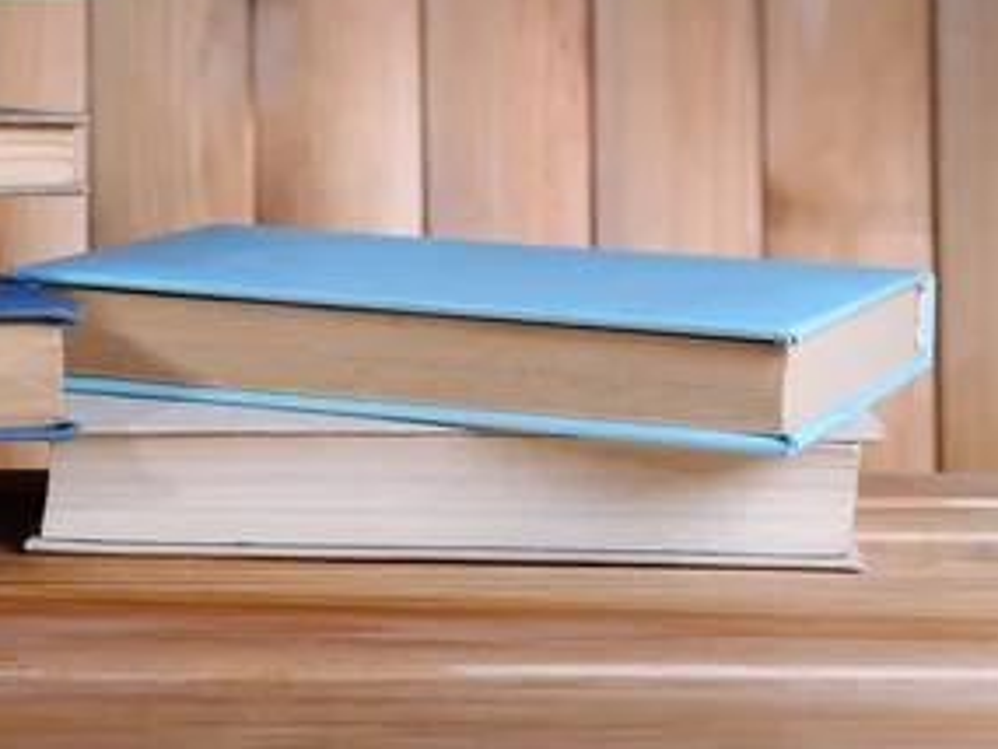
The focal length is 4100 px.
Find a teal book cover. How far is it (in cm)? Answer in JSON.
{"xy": [506, 295], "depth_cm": 96.3}
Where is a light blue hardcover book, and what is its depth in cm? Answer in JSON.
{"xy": [499, 330], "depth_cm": 94.9}
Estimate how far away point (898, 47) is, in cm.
115.5
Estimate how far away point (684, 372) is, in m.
0.93
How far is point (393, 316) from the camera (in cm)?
96.1
